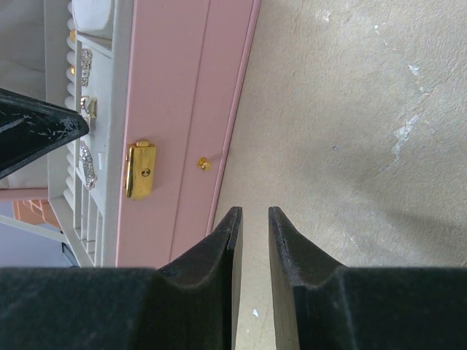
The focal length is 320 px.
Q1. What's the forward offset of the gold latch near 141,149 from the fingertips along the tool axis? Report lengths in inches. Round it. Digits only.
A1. 2

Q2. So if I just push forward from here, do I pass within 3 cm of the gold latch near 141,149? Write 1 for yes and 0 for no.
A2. 0

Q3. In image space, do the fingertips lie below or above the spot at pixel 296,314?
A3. above

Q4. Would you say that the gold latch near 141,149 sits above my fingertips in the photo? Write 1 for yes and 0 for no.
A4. 1

